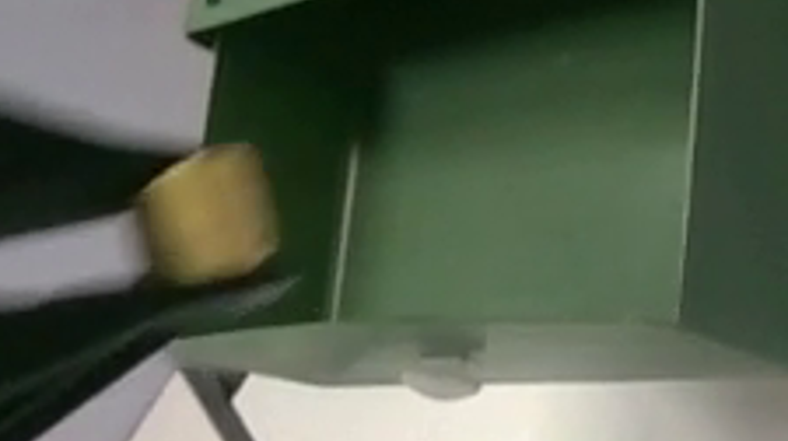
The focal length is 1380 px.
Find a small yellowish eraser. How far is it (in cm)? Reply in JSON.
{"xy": [208, 211], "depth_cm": 27.9}
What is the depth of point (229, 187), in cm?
28.3
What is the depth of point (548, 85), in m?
0.407
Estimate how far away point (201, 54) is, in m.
0.652
